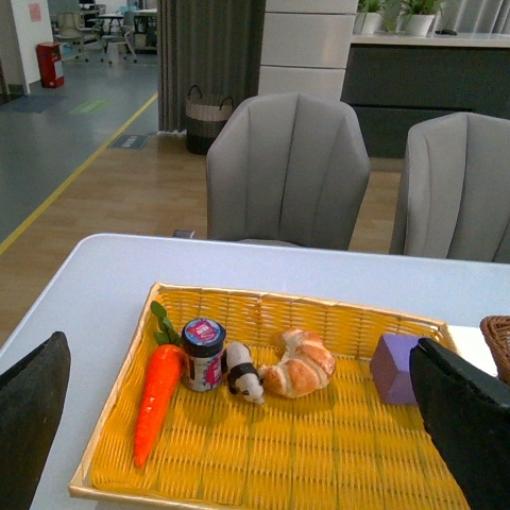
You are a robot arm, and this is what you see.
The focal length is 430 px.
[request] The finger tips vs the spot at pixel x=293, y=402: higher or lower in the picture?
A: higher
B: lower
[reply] A: higher
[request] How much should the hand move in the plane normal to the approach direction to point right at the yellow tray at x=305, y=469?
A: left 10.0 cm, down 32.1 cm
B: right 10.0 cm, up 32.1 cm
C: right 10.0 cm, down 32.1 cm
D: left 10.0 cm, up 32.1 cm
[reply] C: right 10.0 cm, down 32.1 cm
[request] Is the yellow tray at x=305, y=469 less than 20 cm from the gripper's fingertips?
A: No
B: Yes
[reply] A: No
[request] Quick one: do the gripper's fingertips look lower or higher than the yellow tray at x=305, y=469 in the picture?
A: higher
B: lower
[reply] A: higher
